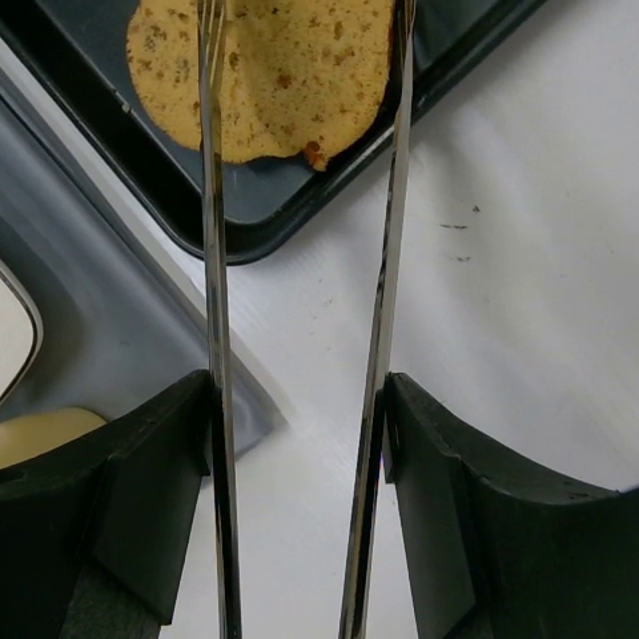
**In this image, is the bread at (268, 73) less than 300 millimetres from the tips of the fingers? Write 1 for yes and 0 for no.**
1

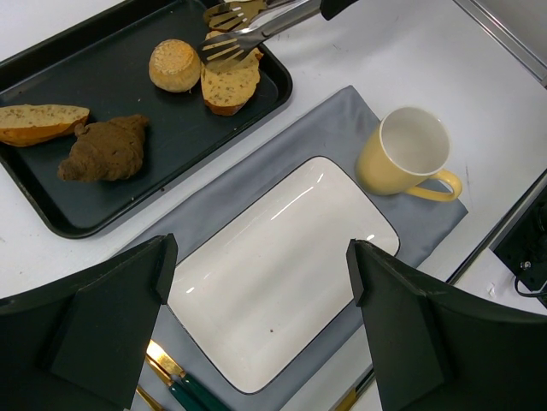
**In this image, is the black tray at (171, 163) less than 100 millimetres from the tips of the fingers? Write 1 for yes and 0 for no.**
0

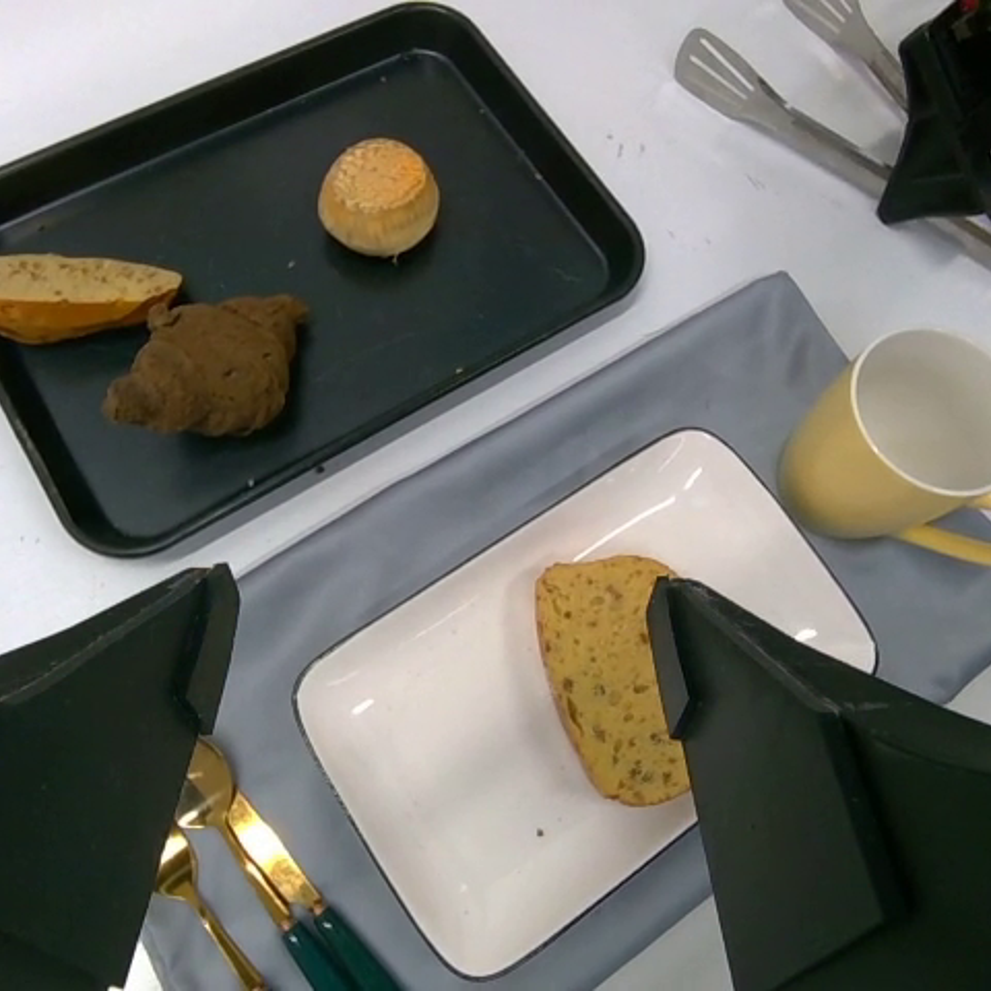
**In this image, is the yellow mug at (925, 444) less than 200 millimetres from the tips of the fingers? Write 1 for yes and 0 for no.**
0

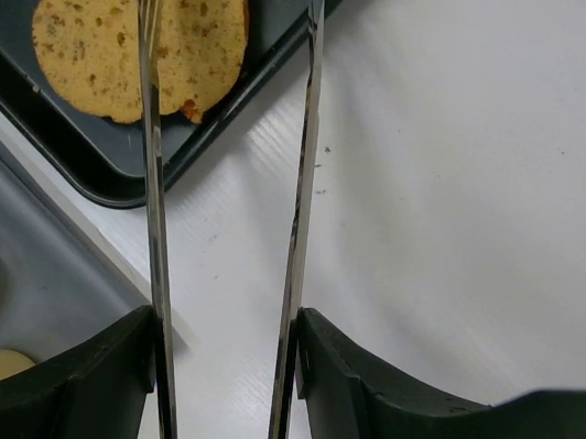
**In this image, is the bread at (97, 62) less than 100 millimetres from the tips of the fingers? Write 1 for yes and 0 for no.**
0

